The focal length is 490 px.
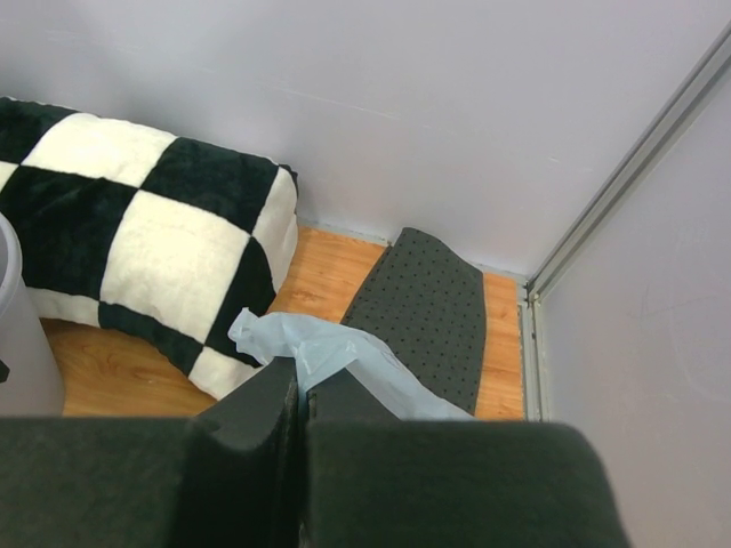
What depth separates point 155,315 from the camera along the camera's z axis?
57.8 cm

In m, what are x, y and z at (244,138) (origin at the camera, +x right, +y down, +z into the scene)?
(-0.198, -0.222, 0.789)

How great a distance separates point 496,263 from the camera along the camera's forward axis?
91.8cm

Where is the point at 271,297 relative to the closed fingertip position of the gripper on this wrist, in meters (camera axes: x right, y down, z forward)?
(-0.122, 0.015, 0.564)

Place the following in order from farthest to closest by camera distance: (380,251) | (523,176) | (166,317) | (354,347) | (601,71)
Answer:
(380,251), (523,176), (601,71), (166,317), (354,347)

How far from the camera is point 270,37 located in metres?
0.656

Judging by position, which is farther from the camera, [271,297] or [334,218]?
[334,218]

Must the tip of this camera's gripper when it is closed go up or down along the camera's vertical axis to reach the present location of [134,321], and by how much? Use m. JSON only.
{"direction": "down", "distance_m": 0.040}

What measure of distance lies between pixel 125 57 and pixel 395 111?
415 millimetres

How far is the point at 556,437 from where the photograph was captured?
0.034 m

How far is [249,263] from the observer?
2.052 feet

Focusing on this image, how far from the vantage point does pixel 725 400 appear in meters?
0.483

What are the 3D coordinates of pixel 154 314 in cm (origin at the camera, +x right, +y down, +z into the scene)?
(-25.6, 4.9, 57.8)

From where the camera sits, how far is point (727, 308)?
1.663 feet

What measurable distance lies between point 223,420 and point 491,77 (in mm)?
673

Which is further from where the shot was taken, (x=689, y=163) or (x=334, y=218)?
(x=334, y=218)

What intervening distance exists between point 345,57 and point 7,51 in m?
0.543

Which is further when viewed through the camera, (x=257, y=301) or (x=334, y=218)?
(x=334, y=218)

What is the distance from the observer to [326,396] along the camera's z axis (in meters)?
0.089

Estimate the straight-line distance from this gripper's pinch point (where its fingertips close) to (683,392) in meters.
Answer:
0.531

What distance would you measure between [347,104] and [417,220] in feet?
0.809

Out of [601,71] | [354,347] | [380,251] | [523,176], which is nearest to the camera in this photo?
[354,347]

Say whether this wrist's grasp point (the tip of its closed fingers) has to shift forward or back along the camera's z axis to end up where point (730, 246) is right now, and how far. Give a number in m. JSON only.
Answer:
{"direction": "forward", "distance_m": 0.373}

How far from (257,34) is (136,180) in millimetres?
259

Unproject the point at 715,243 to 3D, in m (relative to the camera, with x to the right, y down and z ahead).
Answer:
(0.370, -0.032, 0.542)

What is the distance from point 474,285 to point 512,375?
152mm

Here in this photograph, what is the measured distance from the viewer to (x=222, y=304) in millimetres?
584
